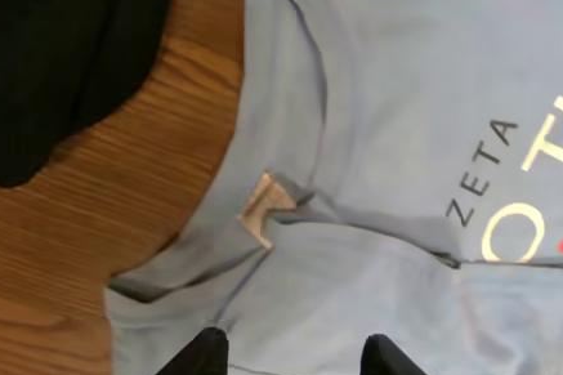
**Using clock directions with 12 straight ahead, is the black garment at (14,59) nearer 9 o'clock or 3 o'clock for someone behind the camera facing the same way?**
9 o'clock

**Which way does the blue cloth at (425,124) travel if it's shoved outward, away from the photo's middle, left or right?**
right

